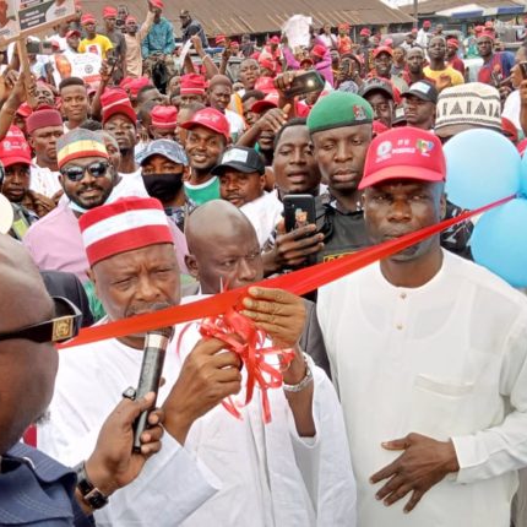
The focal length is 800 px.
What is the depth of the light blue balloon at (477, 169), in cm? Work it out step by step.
Opposite edges: (478, 128), (478, 208)
Actual size ~ 29.5 cm
Apparent size = 208 - 128 = 80 px
Distance from the camera = focal length * actual size / apparent size = 800 * 29.5 / 80 = 295.0 cm
